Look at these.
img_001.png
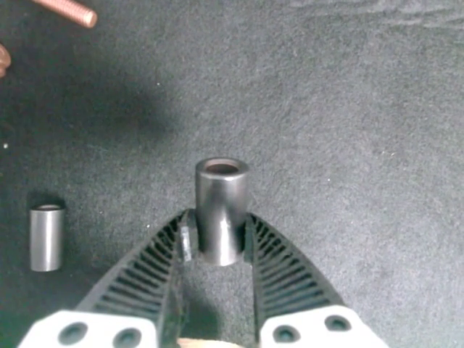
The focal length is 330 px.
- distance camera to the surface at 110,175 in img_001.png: 19.1 centimeters
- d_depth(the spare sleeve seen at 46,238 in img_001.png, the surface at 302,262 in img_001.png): 8.0 centimeters
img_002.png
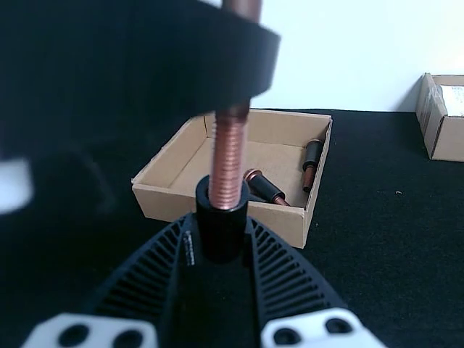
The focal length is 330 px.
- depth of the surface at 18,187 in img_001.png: 19.0 centimeters
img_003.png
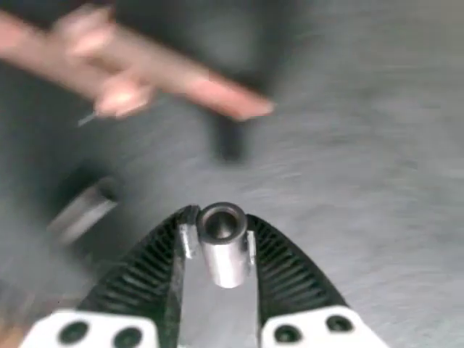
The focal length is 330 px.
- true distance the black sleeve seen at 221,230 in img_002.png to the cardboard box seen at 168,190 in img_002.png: 17.6 centimeters
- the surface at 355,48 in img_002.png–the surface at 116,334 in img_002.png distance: 41.7 centimeters
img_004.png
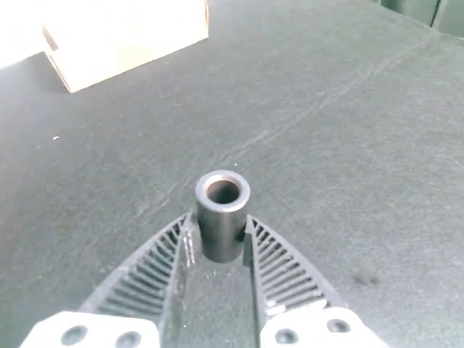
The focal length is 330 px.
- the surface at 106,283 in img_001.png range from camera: 8.9 centimeters
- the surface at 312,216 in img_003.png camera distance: 17.2 centimeters
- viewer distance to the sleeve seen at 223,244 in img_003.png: 11.7 centimeters
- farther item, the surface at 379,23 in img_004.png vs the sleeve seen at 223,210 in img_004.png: the surface at 379,23 in img_004.png
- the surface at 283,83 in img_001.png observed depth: 18.6 centimeters
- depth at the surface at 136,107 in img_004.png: 36.0 centimeters
